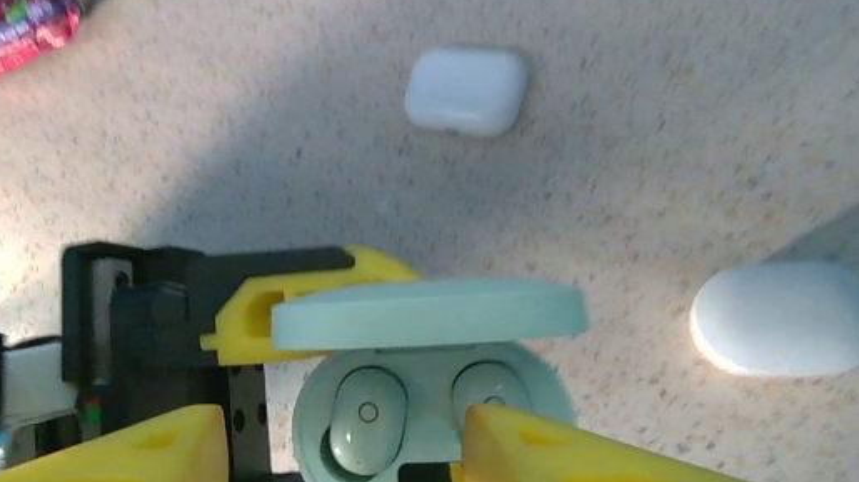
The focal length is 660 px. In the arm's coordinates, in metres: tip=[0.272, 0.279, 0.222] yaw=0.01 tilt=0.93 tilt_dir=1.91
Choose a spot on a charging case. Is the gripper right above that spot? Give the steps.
Charging case: pixel (424, 452)
Where the gripper would land: (435, 449)
Offset right in the picture ≈ -0.003 m
Offset up in the picture ≈ -0.001 m
Picture right, in the arm's axes = (cos(yaw), sin(yaw)) = (cos(0.01), sin(0.01)) = (1.000, 0.010)
Picture up, in the arm's axes = (-sin(yaw), cos(yaw)) = (-0.010, 1.000)
Move = offset right * picture right + offset up * picture up = -0.003 * (1.000, 0.010) + (-0.001) * (-0.010, 1.000) = (-0.003, -0.001) m
New position = tip + move = (0.272, 0.279) + (-0.003, -0.001) = (0.269, 0.278) m
Length of the move = sqrt((-0.003)^2 + (-0.001)^2) = 0.003 m
Lined up (within 0.02 m)? 0.003 < 0.02, so yes
